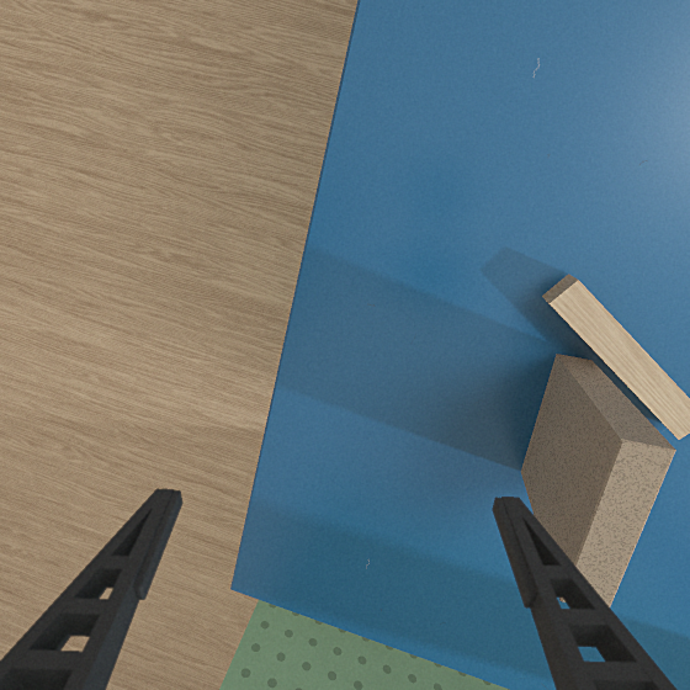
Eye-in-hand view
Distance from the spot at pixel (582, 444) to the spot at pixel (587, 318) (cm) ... 7 cm
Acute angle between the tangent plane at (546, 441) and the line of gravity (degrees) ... 0°
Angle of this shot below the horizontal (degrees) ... 70°
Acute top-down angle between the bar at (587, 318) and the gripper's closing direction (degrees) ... 42°
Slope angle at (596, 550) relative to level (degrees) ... 0°
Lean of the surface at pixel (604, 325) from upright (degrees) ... 90°
